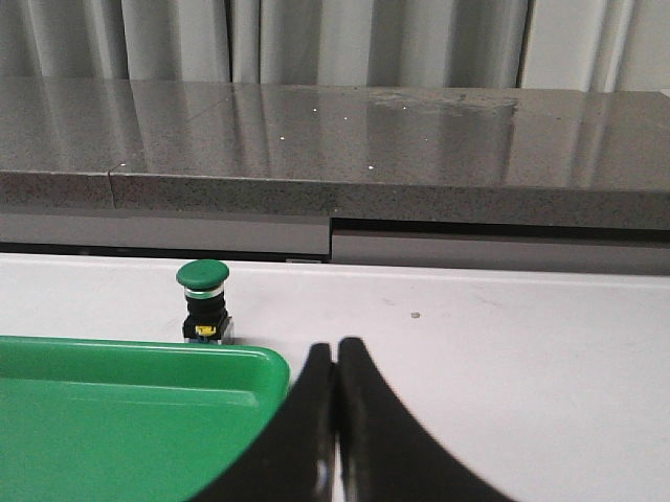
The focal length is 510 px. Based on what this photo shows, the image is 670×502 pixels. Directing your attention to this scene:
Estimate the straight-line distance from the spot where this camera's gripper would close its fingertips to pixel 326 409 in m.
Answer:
0.033

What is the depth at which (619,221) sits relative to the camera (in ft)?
1.667

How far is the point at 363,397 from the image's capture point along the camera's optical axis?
87 millimetres

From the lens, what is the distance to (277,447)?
7.3cm

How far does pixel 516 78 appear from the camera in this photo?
3.264 feet

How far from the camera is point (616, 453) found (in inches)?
13.07

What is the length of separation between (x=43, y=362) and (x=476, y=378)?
324mm

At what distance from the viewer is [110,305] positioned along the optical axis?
0.481 metres

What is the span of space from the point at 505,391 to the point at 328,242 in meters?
0.245

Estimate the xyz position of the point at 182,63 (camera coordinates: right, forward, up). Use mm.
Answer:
(-286, 993, 337)

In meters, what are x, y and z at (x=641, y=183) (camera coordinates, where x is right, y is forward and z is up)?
(0.305, 0.513, 0.055)

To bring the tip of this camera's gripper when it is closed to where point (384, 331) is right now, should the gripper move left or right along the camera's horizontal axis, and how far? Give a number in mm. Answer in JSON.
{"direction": "right", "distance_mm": 43}

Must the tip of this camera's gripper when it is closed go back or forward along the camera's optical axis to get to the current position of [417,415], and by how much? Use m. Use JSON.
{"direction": "forward", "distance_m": 0.242}

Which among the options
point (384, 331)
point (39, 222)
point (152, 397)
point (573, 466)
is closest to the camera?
point (573, 466)

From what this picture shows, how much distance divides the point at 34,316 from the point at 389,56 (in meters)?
0.740

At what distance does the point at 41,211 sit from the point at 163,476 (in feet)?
1.191

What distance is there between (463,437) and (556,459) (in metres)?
0.057

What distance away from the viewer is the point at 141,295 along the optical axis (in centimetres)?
49.7

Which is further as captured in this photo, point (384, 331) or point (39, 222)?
point (39, 222)

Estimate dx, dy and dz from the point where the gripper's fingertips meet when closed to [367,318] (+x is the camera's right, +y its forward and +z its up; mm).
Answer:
(30, 349, -40)

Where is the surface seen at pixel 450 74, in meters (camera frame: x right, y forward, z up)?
(0.226, 0.984, 0.312)

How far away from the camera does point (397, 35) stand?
94.9 centimetres

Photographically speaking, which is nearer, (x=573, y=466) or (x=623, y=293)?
(x=573, y=466)

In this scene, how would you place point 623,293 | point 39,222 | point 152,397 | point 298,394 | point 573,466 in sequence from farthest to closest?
point 39,222 → point 623,293 → point 152,397 → point 573,466 → point 298,394

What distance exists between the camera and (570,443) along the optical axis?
0.338m

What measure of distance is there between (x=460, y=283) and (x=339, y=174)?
16.6 centimetres

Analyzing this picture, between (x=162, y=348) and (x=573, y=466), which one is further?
(x=162, y=348)
